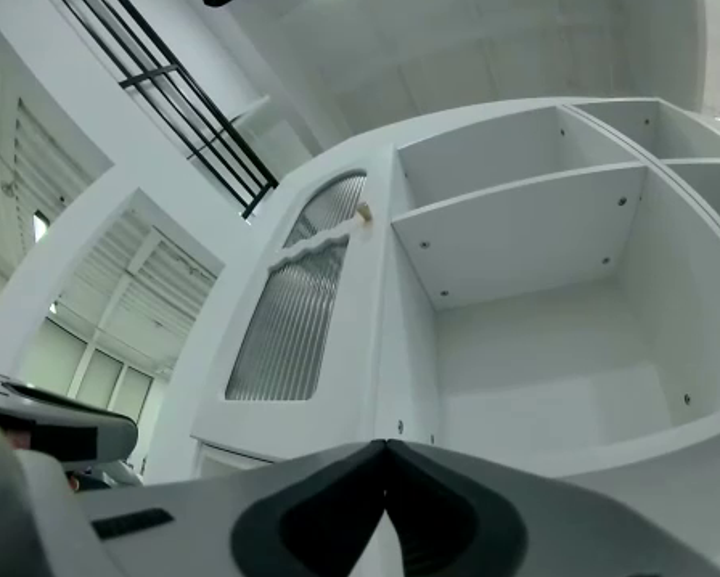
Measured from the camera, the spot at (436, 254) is 16 in away.
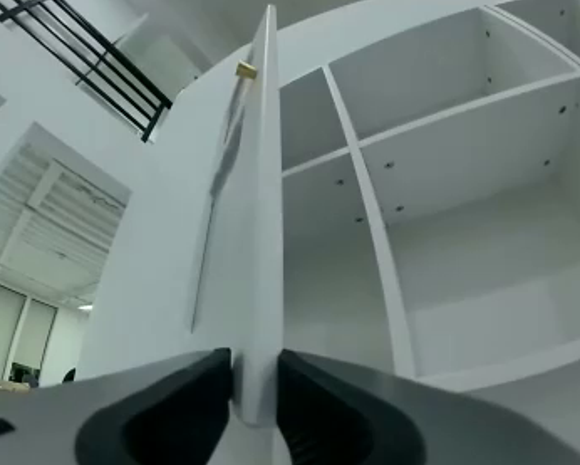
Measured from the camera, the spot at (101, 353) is 34 in away.
